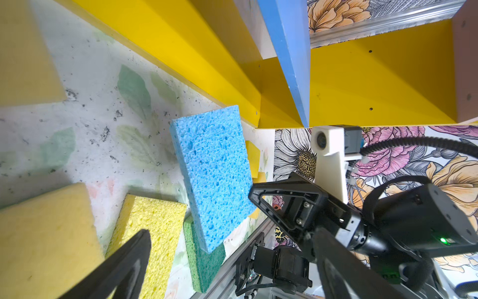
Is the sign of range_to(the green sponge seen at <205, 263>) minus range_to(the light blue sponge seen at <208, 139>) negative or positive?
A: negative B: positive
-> B
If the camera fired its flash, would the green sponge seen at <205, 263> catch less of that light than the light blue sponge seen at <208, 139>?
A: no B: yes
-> B
